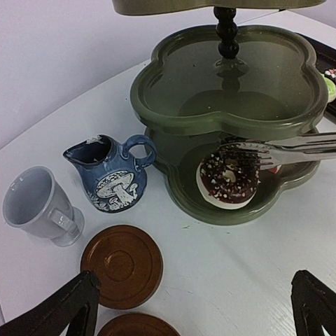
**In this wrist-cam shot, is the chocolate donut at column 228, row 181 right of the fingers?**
Yes

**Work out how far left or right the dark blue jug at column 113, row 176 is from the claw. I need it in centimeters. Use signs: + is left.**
+10.3

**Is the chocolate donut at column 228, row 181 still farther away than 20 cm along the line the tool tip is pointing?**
No

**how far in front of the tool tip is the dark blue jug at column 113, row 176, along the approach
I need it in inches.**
7.4

